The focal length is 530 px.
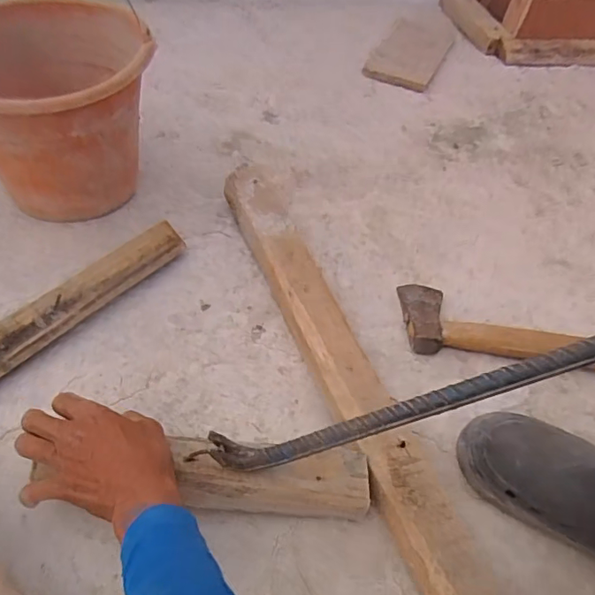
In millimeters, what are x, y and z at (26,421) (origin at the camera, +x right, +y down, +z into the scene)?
(-229, 104, 415)

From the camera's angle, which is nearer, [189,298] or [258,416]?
[258,416]

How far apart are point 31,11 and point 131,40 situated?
0.13 metres

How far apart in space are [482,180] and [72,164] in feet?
2.11

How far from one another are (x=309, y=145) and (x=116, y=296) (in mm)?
472

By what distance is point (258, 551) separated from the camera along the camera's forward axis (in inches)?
18.05

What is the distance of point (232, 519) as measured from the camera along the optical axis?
0.47 meters

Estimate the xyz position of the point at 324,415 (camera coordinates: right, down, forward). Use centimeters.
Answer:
(2.8, 13.0, 56.9)

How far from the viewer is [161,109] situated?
978mm

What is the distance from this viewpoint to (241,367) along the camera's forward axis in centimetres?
59.4

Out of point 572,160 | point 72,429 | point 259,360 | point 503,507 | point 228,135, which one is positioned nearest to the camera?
point 72,429

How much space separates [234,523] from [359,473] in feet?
0.41

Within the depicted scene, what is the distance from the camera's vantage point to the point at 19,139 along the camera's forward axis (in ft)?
1.94

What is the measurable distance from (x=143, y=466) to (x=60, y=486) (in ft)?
0.26

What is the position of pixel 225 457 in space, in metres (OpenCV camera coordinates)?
(-0.065, 0.142, 0.451)

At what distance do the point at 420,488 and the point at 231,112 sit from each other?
0.74m

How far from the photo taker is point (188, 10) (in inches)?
49.37

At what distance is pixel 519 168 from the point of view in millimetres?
978

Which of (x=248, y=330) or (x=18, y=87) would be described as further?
(x=18, y=87)

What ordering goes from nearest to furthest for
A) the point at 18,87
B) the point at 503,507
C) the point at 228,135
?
the point at 503,507, the point at 18,87, the point at 228,135

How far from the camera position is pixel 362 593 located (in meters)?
0.45

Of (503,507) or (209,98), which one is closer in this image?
(503,507)

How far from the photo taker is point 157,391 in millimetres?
550
